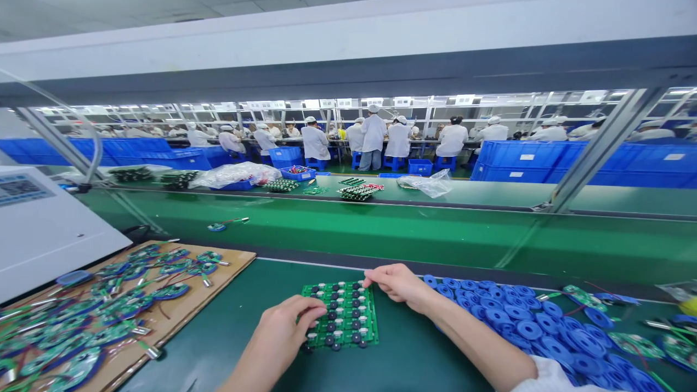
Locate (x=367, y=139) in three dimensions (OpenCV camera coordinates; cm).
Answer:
(34.6, -135.4, 305.1)

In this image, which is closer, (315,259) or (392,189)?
(315,259)

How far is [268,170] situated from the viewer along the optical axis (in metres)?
1.004

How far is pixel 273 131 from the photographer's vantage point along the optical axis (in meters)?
4.990

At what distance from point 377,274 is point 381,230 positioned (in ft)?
0.769

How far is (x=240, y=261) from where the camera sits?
1.343ft

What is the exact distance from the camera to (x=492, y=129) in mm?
2488

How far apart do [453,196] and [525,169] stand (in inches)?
64.03

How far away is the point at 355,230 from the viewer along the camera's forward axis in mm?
512

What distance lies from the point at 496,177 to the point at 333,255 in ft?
7.042

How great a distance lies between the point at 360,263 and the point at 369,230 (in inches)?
6.11

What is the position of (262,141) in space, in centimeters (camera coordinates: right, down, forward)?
(-188.2, -159.2, 406.4)

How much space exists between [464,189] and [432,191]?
19.6 cm

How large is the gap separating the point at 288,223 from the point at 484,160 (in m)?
2.132

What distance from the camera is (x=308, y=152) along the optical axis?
350.9 cm

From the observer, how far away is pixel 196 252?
45.0 centimetres

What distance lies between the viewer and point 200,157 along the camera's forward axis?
2.936m

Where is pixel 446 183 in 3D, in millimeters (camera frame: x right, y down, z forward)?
(431, -75, 702)

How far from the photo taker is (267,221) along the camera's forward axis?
61.4 centimetres
